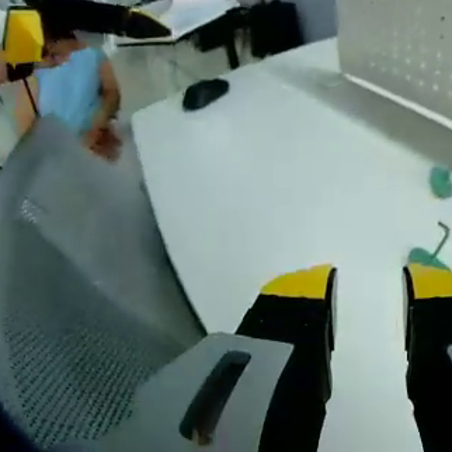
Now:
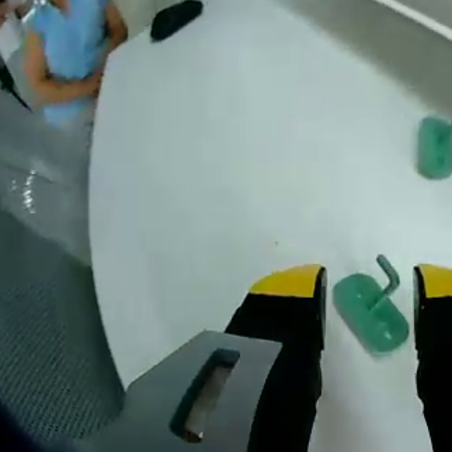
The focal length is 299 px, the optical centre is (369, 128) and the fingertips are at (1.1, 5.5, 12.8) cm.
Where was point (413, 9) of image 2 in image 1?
[409, 101]
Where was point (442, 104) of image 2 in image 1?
[438, 159]
